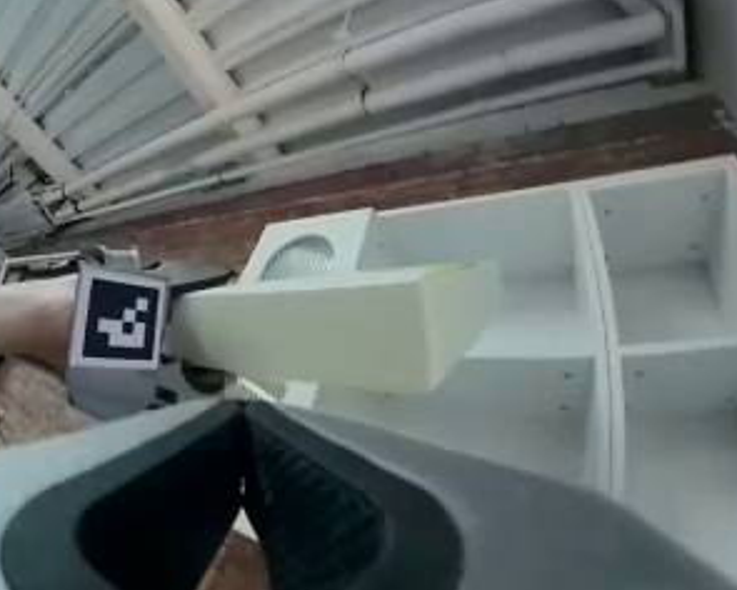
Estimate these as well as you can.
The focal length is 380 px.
depth check: the surface at (203, 21) beyond the surface at (301, 313)? Format: JSON Answer: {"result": true}
How far into the scene is the surface at (296, 123), counting from the camera? Answer in feet. Format: JSON Answer: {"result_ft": 4.7}
How far from the camera would you say the surface at (555, 166) is? Answer in feet. Format: JSON Answer: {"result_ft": 3.9}
Figure out whether the surface at (118, 116) or the surface at (243, 83) is nearer the camera. Format: JSON Answer: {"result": "surface at (243, 83)"}
